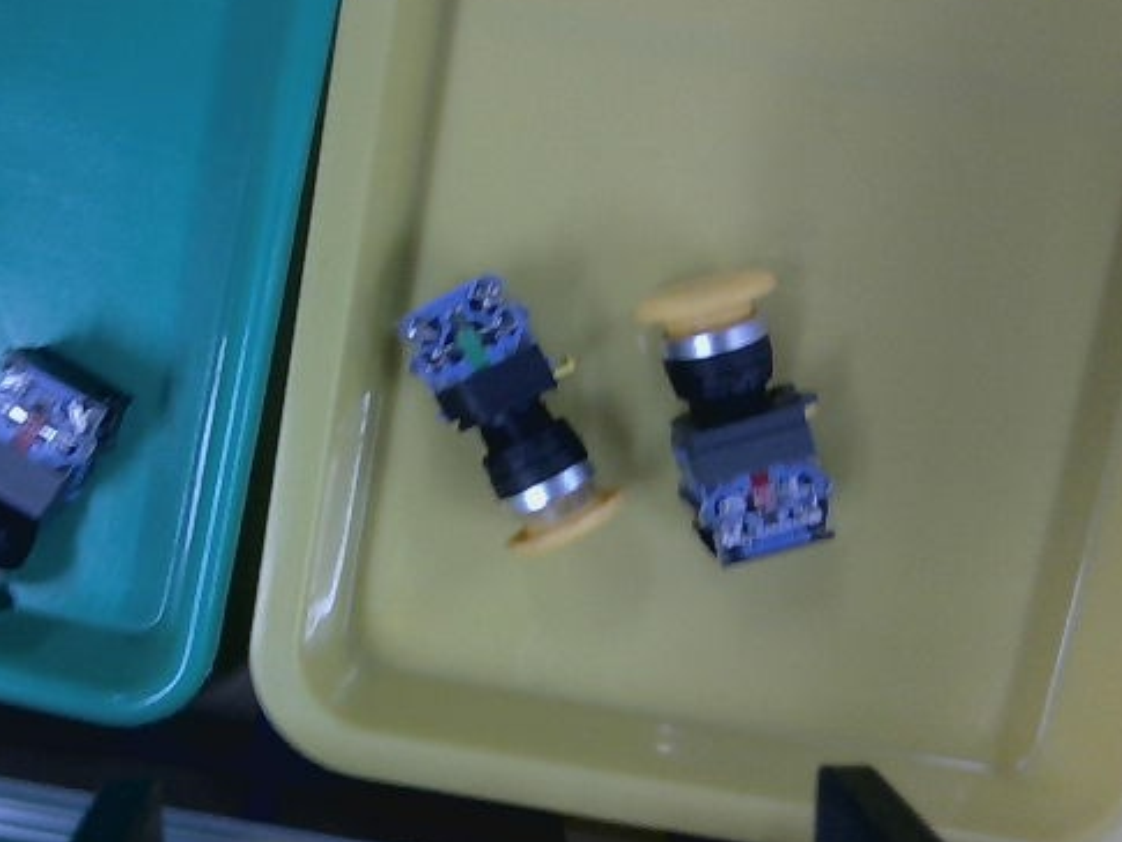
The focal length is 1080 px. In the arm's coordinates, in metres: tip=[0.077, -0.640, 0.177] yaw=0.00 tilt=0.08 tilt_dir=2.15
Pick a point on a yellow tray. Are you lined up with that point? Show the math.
Yellow tray: at (838, 72)
Going straight down, the gripper lands at: (469, 576)
Error right in the picture ~ 0.107 m
Error up in the picture ~ 0.143 m
Picture right, in the arm's axes = (cos(yaw), sin(yaw)) = (cos(0.00), sin(0.00)) = (1.000, 0.000)
Picture up, in the arm's axes = (-sin(yaw), cos(yaw)) = (0.000, 1.000)
Move = error right * picture right + error up * picture up = 0.107 * (1.000, 0.000) + 0.143 * (0.000, 1.000) = (0.107, 0.143) m
Goal = tip + move = (0.077, -0.640) + (0.107, 0.143) = (0.184, -0.497) m
Distance to move = sqrt(0.107**2 + 0.143**2) = 0.179 m
Lined up (within 0.02 m)? 0.179 >= 0.02, so no
